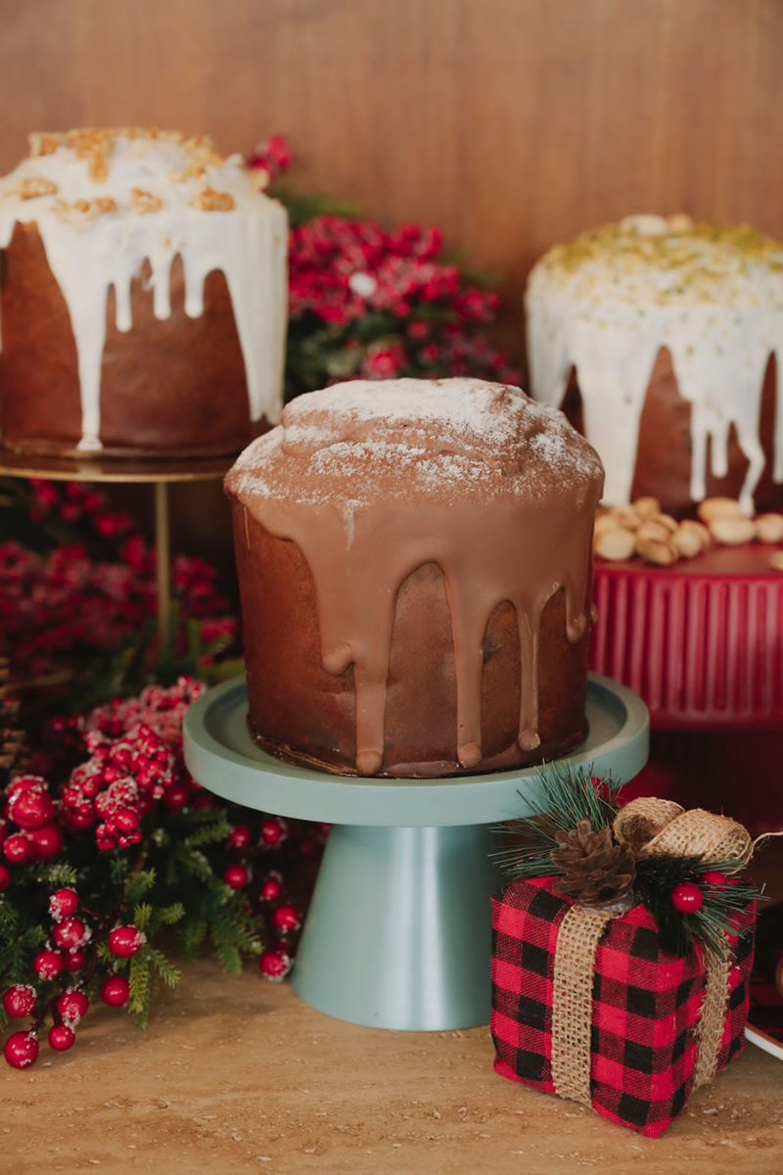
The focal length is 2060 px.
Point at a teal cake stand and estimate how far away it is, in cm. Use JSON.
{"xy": [399, 862], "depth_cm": 97.8}
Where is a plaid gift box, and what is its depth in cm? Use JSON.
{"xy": [621, 1009], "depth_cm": 88.1}
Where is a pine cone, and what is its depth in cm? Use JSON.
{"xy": [593, 865], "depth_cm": 89.2}
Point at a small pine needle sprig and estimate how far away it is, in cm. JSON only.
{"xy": [598, 869], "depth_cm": 89.1}
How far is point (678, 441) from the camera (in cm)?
120.8
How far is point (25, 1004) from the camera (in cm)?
95.8
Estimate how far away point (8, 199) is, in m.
1.09
